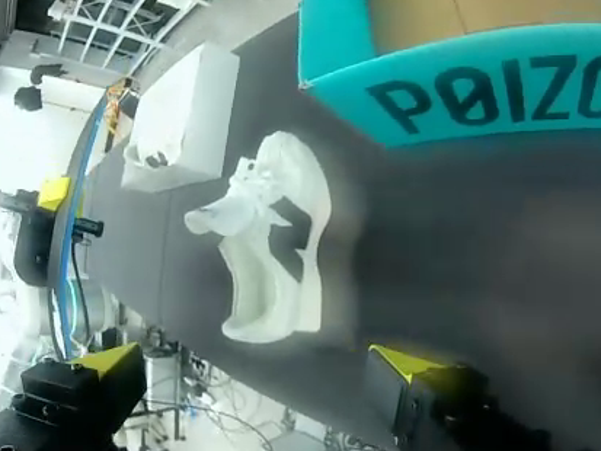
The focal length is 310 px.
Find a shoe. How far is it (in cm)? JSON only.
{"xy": [269, 236], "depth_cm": 36.1}
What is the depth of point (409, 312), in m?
0.303
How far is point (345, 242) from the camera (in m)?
0.377
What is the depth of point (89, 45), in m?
3.501
